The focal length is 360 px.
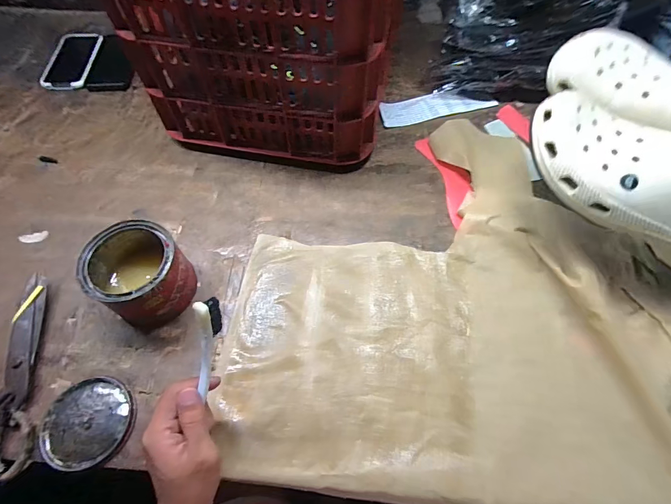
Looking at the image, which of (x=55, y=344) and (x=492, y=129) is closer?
(x=55, y=344)

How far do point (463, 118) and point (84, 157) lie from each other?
2.079ft

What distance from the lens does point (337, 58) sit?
0.426 meters

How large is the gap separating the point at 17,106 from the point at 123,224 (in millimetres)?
399

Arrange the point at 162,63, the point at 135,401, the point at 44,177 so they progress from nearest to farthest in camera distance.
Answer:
1. the point at 135,401
2. the point at 162,63
3. the point at 44,177

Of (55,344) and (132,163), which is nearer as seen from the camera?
(55,344)

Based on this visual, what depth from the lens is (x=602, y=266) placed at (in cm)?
46.6

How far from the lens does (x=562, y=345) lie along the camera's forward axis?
44.4cm

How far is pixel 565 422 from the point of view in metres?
0.406

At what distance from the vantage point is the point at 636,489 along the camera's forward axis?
0.372 m

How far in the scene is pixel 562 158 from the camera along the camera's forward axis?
0.381 metres

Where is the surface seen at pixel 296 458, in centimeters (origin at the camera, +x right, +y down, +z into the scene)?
(-4.2, 21.9, 38.5)

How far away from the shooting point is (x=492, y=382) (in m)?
0.424

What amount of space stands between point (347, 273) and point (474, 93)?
423 millimetres

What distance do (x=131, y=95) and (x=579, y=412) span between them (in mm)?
833

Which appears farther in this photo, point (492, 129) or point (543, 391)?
point (492, 129)

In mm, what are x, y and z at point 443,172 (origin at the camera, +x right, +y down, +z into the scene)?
(170, -125, 574)

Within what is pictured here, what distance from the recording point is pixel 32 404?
40.6 cm

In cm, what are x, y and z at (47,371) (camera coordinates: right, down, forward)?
(-33.9, 14.1, 42.9)

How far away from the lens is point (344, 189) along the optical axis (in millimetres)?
563

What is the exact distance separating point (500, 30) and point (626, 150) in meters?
0.288

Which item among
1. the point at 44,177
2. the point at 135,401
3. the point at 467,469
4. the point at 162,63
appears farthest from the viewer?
the point at 44,177

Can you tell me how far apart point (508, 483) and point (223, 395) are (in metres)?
0.318
